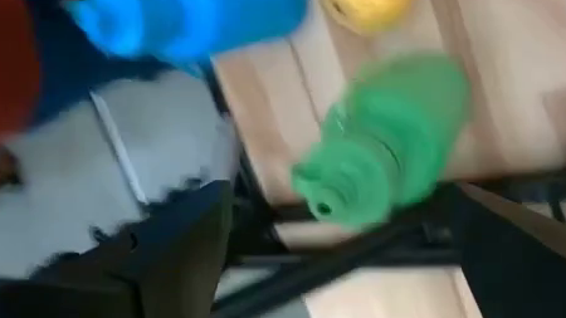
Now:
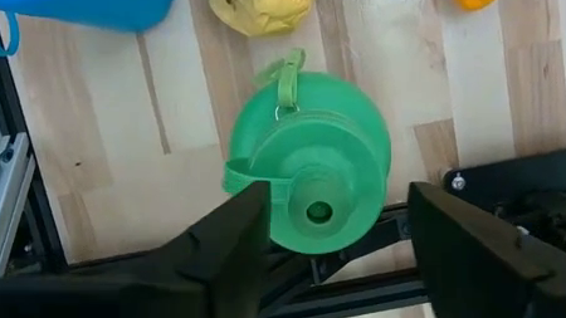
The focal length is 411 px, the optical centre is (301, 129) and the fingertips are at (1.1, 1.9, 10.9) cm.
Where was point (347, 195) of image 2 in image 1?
[357, 195]
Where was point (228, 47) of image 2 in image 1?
[354, 37]
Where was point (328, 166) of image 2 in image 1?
[347, 175]
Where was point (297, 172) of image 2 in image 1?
[326, 178]
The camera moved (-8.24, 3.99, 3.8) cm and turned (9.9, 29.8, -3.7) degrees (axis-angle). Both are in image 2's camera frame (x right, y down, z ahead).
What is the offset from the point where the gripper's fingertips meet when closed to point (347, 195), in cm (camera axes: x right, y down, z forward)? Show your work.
Match in image 1: (357, 195)
Lens distortion: small
With the camera's turn undone = (357, 195) rotated by (-9.9, -29.8, 3.7) degrees = (124, 277)
Shift in x = 124 - 347 = -223 px
Pixels from centre = 124 - 301 = -177 px
Depth = (focal length × move right - pixels from centre × move ahead) / shift = (411 × (-8.24) - (-177) × 3.8) / (-223) = (-3386.64 - (-672.6)) / (-223) = -2714.04 / (-223) = 12.2 cm
Right of the camera = (x - centre x) × depth / focal length = (347 - 301) × 12.2 / 411 = 1.4 cm
Down from the camera = (y - centre y) × depth / focal length = (195 - 129) × 12.2 / 411 = 2.0 cm
From the fingertips = (right, down, depth) - fingertips = (1.4, 2.0, 12.2) - (1.1, 1.9, 10.9) = (0.3, 0.1, 1.3) cm
Would closing now pinch that exact spot? maybe
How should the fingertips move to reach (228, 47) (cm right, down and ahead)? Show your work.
Match in image 1: (354, 37)
Lens distortion: small
With the camera's turn undone = (354, 37) rotated by (-9.9, -29.8, 3.7) degrees = (136, 104)
Shift in x = 136 - 228 = -92 px
Pixels from centre = 136 - 301 = -165 px
Depth = (focal length × move right - pixels from centre × move ahead) / shift = (411 × (-8.24) - (-165) × 3.8) / (-92) = (-3386.64 - (-627)) / (-92) = -2759.64 / (-92) = 30.0 cm
Right of the camera = (x - centre x) × depth / focal length = (228 - 301) × 30.0 / 411 = -5.3 cm
Down from the camera = (y - centre y) × depth / focal length = (47 - 129) × 30.0 / 411 = -6.0 cm
From the fingertips = (right, down, depth) - fingertips = (-5.3, -6.0, 30.0) - (1.1, 1.9, 10.9) = (-6.4, -7.9, 19.1) cm
Would closing now pinch that exact spot? no
